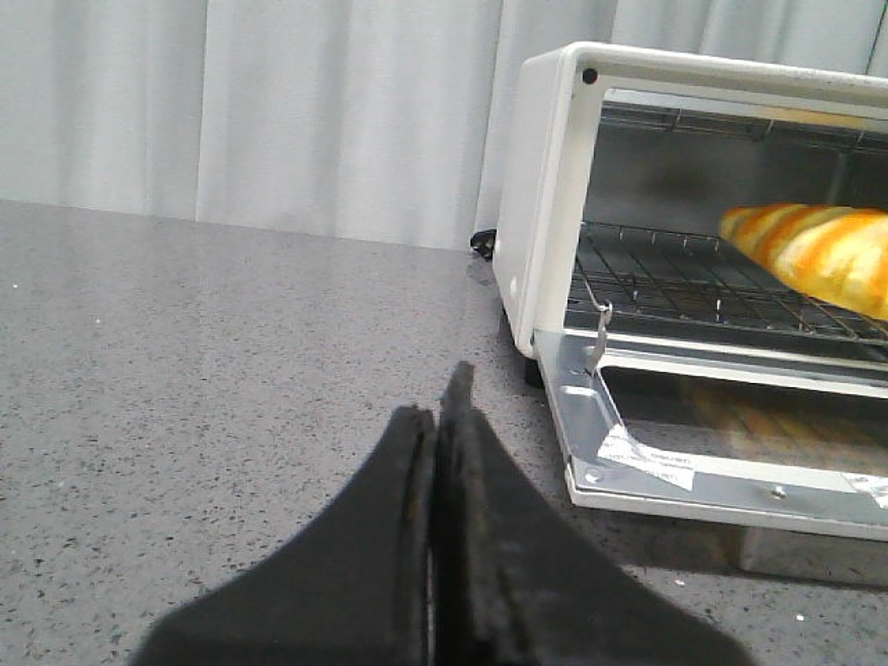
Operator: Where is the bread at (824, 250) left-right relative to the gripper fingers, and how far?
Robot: right 22.0 cm
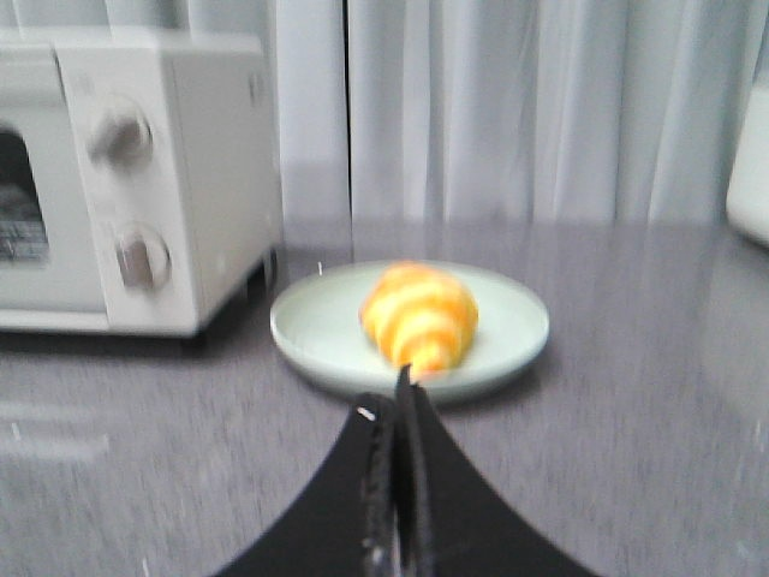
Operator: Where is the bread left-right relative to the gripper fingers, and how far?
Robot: right 2.2 cm
